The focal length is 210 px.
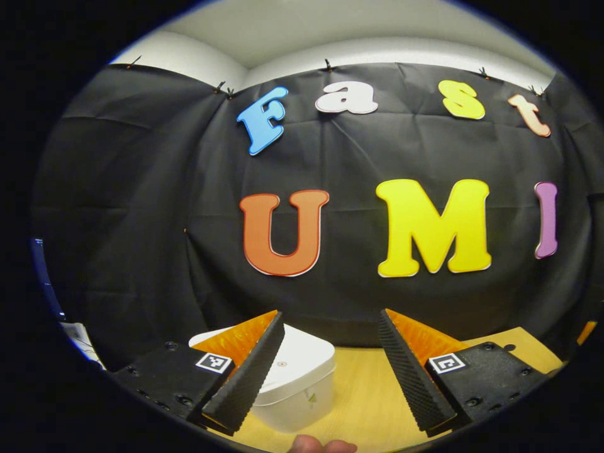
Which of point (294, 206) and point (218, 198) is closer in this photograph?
point (294, 206)

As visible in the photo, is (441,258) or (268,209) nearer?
(441,258)

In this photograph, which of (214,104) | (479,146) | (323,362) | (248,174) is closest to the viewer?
(323,362)

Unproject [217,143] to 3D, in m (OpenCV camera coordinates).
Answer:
(-0.391, -0.414, 0.772)

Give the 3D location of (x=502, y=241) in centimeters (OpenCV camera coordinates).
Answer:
(56.7, 4.4, 36.0)

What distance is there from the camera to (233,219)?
0.671 metres

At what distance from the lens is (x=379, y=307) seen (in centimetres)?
48.3

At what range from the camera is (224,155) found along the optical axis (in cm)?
74.9

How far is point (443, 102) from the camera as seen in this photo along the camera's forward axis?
458 millimetres

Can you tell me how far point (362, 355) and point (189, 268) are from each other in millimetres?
739

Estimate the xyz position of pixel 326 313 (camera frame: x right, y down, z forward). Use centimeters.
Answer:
(6.3, 28.7, 53.6)

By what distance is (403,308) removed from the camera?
0.457 metres

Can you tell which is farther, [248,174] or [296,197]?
[248,174]

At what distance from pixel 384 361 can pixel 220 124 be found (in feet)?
4.137

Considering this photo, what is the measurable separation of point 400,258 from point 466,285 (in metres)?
0.224

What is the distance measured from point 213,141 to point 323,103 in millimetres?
505

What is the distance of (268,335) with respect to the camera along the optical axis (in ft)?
0.353

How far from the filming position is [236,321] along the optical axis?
0.671m

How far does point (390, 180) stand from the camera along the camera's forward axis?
0.493m

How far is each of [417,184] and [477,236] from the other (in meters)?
0.241

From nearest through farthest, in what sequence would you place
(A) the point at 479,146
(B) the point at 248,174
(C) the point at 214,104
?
1. (A) the point at 479,146
2. (B) the point at 248,174
3. (C) the point at 214,104

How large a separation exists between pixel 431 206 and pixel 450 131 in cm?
31.6

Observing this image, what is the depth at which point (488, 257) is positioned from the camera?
370 millimetres
